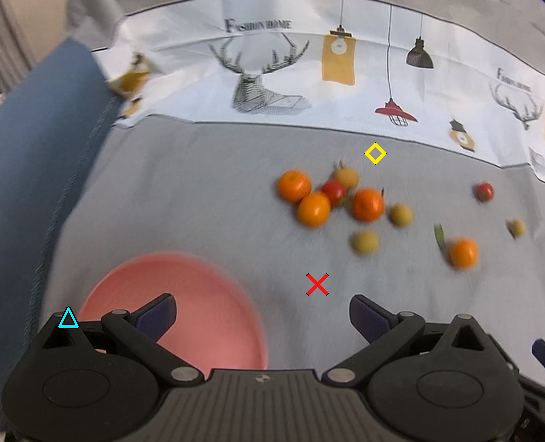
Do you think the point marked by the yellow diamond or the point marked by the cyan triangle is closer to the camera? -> the point marked by the cyan triangle
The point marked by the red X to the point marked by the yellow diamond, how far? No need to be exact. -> 214 mm
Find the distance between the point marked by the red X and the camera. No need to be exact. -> 268 mm
